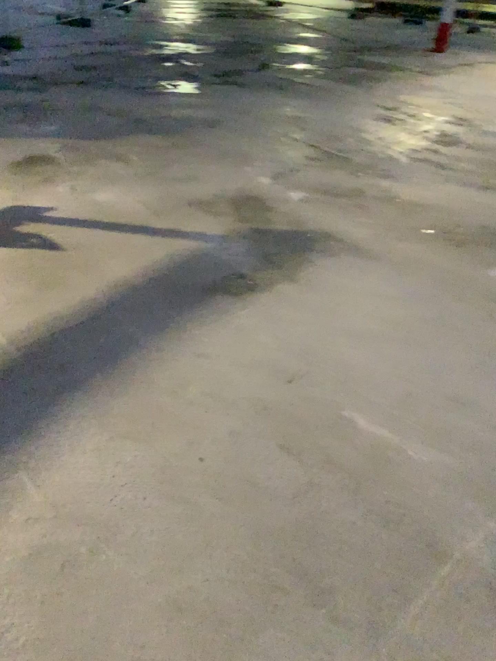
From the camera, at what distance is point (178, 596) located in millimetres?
1381

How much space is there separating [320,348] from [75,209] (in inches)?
74.0

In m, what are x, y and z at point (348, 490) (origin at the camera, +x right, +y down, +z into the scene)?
(0.31, 0.51, 1.67)

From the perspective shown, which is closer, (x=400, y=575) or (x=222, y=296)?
(x=400, y=575)

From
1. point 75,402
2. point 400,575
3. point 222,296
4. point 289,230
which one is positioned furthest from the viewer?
point 289,230

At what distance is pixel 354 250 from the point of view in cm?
312

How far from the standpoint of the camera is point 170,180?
3.82 m

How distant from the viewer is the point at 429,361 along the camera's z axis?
225cm

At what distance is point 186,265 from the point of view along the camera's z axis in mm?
2811

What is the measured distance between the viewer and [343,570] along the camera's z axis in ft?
4.78

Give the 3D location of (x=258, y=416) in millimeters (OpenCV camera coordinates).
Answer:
(40, 326, 1923)

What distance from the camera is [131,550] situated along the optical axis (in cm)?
148

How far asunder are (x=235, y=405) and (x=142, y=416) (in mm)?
329

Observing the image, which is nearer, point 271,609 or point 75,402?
point 271,609

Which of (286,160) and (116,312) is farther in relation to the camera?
(286,160)

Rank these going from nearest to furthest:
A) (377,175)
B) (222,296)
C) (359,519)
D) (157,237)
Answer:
(359,519), (222,296), (157,237), (377,175)

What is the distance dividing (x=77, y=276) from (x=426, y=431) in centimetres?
174

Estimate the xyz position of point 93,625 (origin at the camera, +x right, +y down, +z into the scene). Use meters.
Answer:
(-0.37, 0.73, 1.32)

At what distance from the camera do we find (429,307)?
2.64 m

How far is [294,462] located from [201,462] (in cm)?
30

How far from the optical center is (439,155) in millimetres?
4746

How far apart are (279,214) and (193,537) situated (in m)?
2.38

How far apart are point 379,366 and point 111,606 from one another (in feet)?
4.36
